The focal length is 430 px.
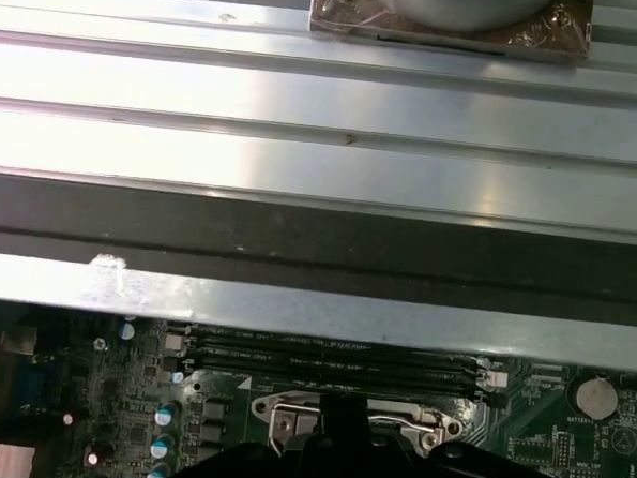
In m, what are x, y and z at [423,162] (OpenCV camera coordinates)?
(0.059, -0.043, 0.240)

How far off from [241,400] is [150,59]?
19.6 centimetres

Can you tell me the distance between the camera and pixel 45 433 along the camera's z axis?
0.185 metres

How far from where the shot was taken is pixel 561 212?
9.16 inches

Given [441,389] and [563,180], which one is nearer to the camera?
[441,389]

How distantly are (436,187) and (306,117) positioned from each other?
83 millimetres

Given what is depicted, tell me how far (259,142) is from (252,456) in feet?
0.574

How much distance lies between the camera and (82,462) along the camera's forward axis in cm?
20.0

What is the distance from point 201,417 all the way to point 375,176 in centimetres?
15.4

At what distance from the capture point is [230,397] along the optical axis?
0.668ft

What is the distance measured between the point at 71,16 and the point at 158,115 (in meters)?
0.079

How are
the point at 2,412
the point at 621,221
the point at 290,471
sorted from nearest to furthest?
the point at 290,471 → the point at 2,412 → the point at 621,221

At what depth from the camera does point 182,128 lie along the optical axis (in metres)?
0.242

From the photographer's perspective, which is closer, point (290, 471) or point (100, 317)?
point (290, 471)

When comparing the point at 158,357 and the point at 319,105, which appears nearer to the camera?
the point at 158,357

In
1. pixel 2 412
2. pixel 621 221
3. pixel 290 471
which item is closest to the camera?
pixel 290 471

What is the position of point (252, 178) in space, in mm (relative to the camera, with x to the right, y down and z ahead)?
(-37, -34, 238)

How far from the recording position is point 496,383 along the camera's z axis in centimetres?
18.9

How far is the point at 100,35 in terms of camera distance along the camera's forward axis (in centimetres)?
24.6

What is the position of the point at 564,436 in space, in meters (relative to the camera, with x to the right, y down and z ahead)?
(0.120, 0.096, 0.203)

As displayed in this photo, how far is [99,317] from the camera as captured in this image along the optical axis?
207mm

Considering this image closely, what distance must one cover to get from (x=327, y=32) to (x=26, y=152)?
0.603 ft

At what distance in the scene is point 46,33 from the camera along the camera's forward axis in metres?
0.246
